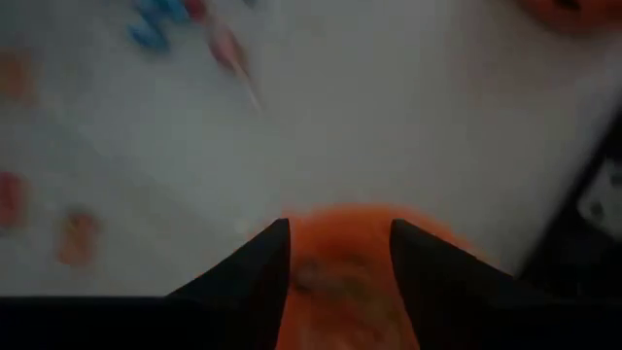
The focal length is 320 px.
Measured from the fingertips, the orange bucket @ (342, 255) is 156 mm away.
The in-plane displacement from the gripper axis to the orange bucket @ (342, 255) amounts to 13 mm to the right and 95 mm down.
